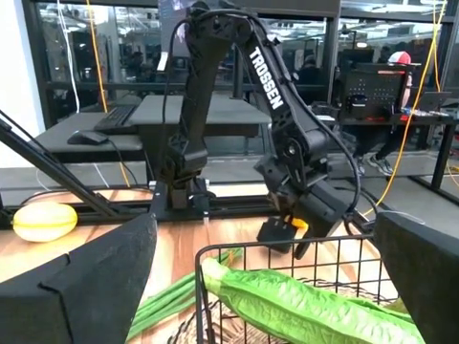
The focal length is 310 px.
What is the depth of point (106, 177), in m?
2.293
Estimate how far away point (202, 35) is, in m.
0.488
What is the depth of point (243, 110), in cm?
116.6
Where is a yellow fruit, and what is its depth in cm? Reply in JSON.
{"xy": [45, 220], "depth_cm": 53.9}
